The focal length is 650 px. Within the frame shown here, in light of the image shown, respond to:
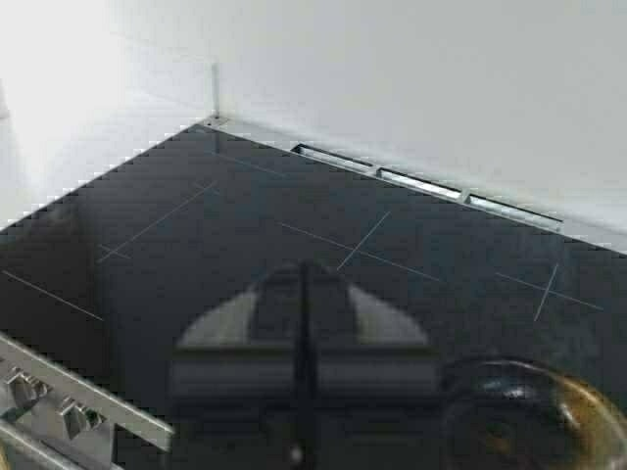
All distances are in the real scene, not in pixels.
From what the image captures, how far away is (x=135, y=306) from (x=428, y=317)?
309mm

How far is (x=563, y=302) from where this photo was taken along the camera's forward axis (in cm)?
74.0

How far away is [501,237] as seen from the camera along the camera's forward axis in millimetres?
841

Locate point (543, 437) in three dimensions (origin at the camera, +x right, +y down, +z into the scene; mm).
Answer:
(205, 163, 588)

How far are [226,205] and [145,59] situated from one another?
382mm

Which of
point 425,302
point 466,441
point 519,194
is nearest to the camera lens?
point 466,441

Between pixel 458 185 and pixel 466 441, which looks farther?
pixel 458 185

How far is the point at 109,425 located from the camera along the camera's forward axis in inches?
25.11

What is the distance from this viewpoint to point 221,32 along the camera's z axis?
39.23 inches

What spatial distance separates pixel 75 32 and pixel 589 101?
831 millimetres

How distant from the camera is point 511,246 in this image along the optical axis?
2.715 feet

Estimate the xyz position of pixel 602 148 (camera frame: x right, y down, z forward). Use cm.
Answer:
(36.8, -14.0, 84.0)

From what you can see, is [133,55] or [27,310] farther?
[133,55]

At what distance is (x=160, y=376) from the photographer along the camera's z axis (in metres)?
0.604

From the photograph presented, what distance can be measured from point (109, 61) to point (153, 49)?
0.338ft

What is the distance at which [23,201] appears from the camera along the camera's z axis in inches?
33.29

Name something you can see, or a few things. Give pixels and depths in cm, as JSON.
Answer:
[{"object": "pan", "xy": [534, 422], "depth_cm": 60.1}]

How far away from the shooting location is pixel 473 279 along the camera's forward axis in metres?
0.763
